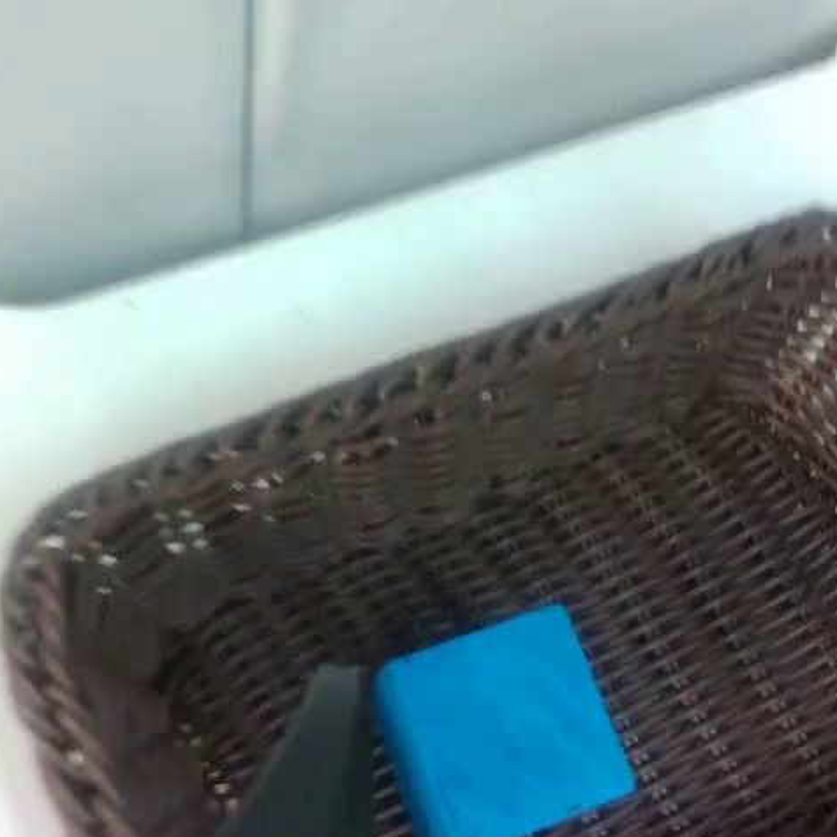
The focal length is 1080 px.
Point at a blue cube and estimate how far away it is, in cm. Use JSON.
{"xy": [494, 723], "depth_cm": 26.5}
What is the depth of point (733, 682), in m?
0.33
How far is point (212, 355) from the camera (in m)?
0.36
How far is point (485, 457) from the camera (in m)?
0.33
